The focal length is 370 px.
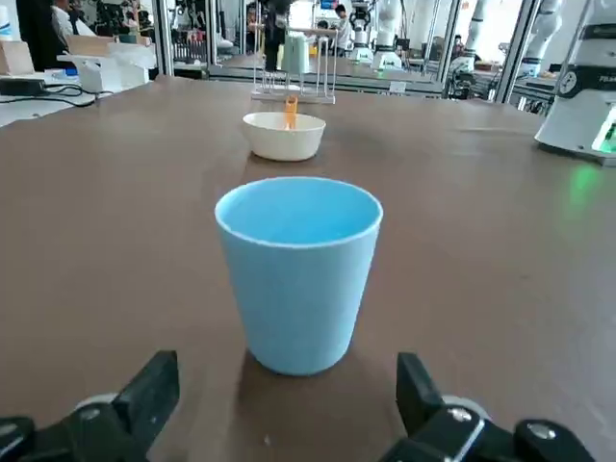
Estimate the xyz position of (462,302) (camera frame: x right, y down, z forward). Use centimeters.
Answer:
(10.6, 4.6, 25.9)

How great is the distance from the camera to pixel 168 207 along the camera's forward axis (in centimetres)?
36.4

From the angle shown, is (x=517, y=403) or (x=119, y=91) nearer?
(x=517, y=403)

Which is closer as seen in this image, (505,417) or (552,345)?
(505,417)

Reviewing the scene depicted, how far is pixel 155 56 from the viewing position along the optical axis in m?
1.218

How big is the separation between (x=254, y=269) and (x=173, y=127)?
588 millimetres

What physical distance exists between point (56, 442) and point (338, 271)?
10.2 centimetres

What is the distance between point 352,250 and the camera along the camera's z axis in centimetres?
14.8

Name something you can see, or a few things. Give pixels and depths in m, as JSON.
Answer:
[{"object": "cup", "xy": [299, 269], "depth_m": 0.146}]

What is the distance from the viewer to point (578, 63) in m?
0.640

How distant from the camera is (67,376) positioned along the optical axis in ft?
0.596

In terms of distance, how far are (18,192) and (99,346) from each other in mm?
269

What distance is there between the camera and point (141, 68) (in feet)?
3.631

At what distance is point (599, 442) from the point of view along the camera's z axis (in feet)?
0.560

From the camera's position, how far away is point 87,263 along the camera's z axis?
0.882 ft

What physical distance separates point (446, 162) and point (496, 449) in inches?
21.24

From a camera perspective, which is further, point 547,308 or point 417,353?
point 547,308

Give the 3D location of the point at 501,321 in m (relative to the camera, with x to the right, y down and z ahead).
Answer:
(0.126, 0.056, 0.243)
